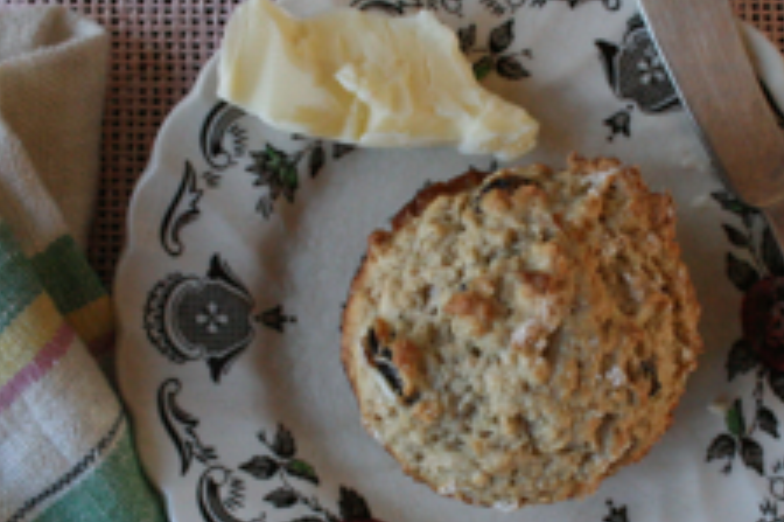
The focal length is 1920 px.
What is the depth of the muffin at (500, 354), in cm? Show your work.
Opposite edges: (341, 332), (701, 334)
True size ≈ 7.4 cm
Size in pixels = √((701 - 341)² + (334 - 332)²) = 360 px
Depth = focal length × true size / size in pixels = 1920 × 7.4 / 360 = 39.5 cm
